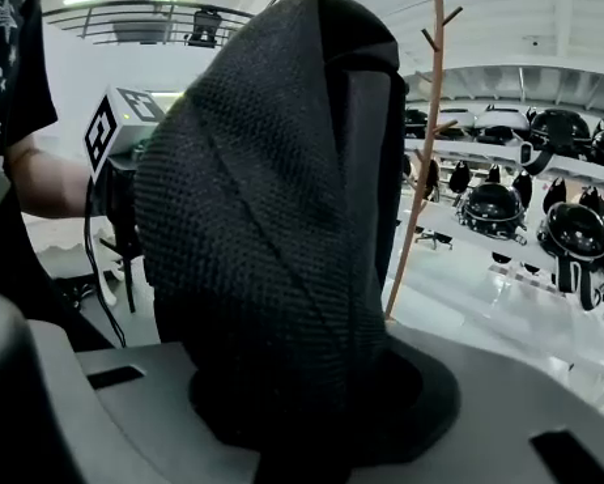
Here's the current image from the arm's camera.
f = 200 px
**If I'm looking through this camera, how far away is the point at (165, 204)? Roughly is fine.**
70 mm

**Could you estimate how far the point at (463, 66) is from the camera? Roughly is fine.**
528 mm

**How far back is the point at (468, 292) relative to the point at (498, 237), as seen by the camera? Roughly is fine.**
310 mm

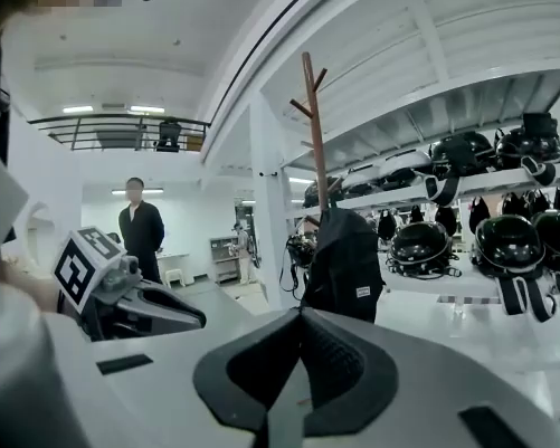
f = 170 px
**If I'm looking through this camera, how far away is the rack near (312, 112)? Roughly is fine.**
537 mm

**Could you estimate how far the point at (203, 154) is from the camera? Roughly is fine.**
3224 mm

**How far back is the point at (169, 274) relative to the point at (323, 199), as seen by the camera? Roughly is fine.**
3026 mm

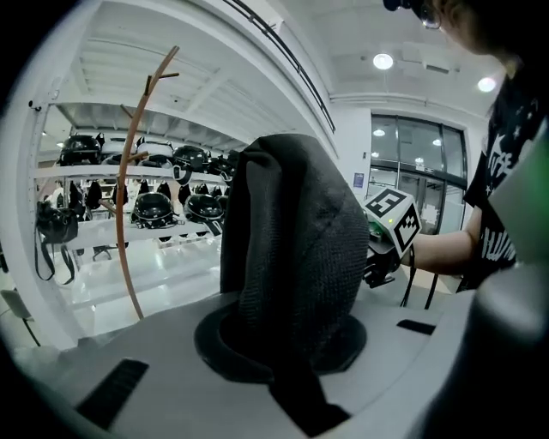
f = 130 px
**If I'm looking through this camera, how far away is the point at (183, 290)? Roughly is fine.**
1262 mm

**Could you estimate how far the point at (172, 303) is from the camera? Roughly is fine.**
1070 mm

